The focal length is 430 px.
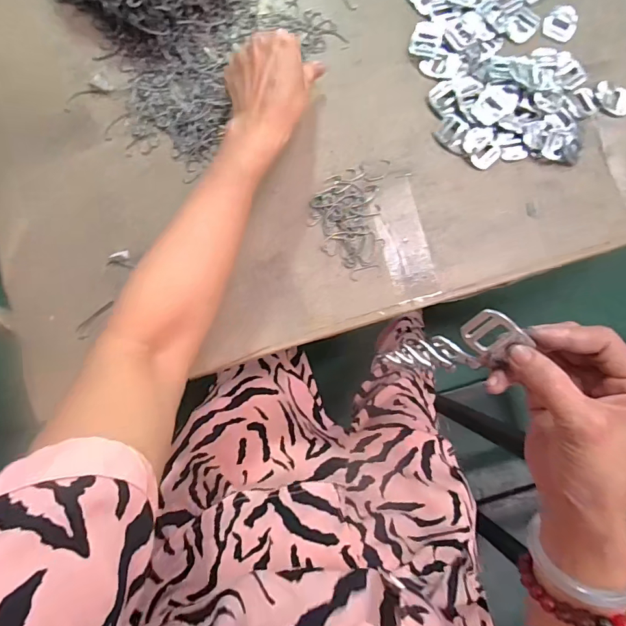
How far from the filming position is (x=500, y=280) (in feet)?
1.45

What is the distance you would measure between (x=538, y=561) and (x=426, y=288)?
235mm

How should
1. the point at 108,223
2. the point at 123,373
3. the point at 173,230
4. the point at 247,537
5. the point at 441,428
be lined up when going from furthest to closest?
1. the point at 441,428
2. the point at 108,223
3. the point at 247,537
4. the point at 173,230
5. the point at 123,373

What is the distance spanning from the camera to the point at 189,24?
421mm

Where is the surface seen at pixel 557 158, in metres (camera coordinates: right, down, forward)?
(0.243, -0.157, 0.435)

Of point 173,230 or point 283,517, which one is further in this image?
point 283,517

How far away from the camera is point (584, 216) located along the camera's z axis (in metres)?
0.45

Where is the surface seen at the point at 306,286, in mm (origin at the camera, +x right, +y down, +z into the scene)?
(-8, -28, 433)

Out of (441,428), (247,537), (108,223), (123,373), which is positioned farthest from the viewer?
(441,428)

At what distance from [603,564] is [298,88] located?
391mm

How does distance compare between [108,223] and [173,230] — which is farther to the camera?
[108,223]

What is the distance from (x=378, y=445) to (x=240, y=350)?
0.857ft

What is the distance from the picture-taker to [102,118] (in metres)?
0.42

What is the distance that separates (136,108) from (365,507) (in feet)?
1.55

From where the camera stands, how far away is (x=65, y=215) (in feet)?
1.37

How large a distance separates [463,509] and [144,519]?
42.8cm

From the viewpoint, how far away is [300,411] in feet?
1.99

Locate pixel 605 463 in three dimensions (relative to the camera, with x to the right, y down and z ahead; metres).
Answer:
(0.159, 0.081, 0.249)

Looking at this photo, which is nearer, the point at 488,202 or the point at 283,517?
the point at 283,517

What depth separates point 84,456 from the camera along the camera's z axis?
0.20 metres

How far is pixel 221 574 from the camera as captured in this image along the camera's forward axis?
0.36 metres

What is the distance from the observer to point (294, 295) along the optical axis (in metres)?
0.43

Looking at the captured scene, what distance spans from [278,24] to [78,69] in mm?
216
